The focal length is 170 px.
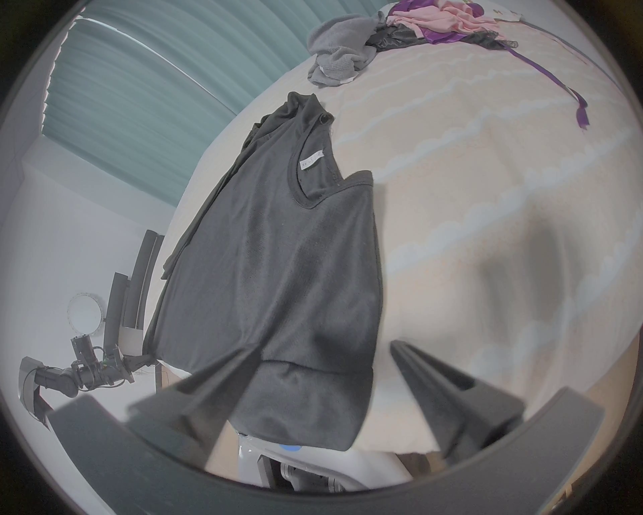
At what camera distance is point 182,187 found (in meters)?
1.775

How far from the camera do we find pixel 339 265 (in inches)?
4.74

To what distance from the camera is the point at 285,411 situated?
0.103 meters

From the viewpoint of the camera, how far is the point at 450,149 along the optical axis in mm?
106

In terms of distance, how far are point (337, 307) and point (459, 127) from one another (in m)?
0.186

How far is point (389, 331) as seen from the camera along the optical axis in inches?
3.81

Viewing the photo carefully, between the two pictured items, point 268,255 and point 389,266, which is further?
point 268,255

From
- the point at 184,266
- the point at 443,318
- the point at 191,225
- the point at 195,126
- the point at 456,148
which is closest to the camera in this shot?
the point at 443,318

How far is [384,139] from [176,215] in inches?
40.85

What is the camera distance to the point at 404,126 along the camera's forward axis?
138 millimetres

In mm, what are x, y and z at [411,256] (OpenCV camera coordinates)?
(58, 0, 104)

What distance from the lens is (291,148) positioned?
0.720 ft

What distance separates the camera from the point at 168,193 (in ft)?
5.916

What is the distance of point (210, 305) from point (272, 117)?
0.352m

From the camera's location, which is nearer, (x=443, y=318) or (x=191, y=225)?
(x=443, y=318)

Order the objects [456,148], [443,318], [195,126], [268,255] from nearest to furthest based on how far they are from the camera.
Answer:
[443,318] → [456,148] → [268,255] → [195,126]

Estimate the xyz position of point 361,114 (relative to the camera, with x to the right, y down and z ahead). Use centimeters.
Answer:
(5.1, -18.1, 17.8)

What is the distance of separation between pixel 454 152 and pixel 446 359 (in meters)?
0.147

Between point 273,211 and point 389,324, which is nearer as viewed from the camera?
point 389,324

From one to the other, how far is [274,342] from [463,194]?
0.180m

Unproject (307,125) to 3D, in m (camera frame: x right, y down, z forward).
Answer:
(-0.020, -0.189, 0.211)

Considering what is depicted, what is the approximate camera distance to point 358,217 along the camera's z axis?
12.3 cm

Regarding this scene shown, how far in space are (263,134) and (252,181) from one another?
0.127 meters
